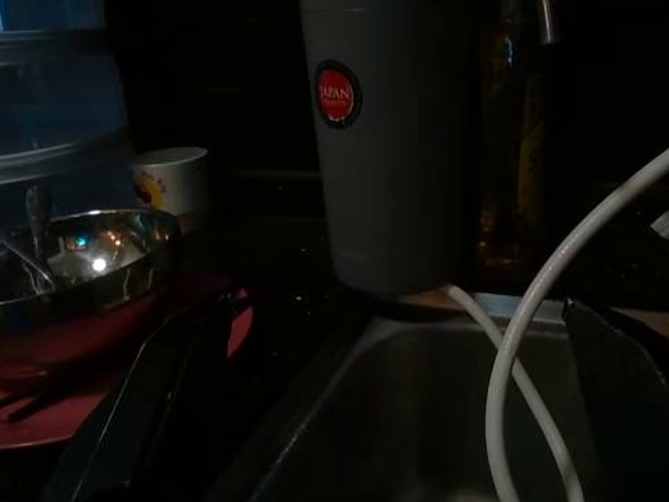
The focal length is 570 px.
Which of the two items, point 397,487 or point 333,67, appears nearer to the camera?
point 333,67

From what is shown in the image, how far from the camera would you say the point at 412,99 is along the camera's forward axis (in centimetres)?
37.2

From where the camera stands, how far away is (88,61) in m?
0.54

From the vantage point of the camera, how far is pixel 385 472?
0.46m

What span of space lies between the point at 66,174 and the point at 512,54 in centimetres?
40.2

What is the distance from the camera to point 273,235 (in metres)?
0.57

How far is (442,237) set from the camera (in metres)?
0.43

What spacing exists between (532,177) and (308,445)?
0.26 m

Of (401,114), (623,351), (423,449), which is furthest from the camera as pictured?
(423,449)

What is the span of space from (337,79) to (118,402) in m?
0.33

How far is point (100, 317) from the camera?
0.33 metres

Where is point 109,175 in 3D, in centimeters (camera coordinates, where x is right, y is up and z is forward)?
(-22.4, 7.6, 56.4)

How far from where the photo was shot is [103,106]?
1.867 ft

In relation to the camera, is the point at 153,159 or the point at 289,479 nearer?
the point at 289,479

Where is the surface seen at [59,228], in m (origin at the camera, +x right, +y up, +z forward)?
(-0.205, 0.017, 0.425)

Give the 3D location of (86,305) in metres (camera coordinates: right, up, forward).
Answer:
(-0.141, -0.030, 0.326)

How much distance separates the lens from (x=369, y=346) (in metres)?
0.43

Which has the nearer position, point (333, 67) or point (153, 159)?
point (333, 67)

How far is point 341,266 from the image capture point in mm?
457

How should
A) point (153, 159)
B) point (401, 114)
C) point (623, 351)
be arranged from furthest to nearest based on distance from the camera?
point (153, 159) → point (401, 114) → point (623, 351)

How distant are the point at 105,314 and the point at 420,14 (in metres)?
0.27

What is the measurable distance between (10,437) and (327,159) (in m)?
0.26

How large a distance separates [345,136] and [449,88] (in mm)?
79
